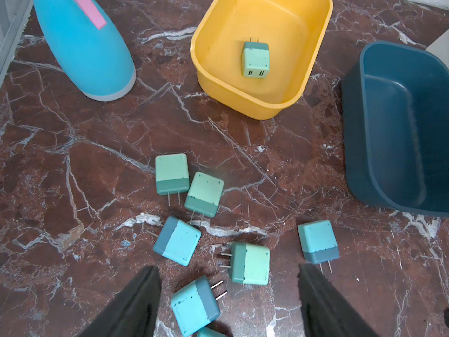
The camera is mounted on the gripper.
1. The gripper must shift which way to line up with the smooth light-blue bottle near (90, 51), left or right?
left
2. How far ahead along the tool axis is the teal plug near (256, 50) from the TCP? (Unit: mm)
305
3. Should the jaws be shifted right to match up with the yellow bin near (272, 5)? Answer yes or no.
Yes.
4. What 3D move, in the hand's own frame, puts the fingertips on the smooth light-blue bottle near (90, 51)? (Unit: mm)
left: 152, then up: 76, then forward: 197
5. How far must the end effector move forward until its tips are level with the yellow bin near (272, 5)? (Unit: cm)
40.7
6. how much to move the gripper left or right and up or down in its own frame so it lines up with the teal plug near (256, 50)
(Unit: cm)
right: 4.4, then up: 7.3
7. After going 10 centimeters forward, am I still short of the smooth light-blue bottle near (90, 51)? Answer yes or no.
Yes.
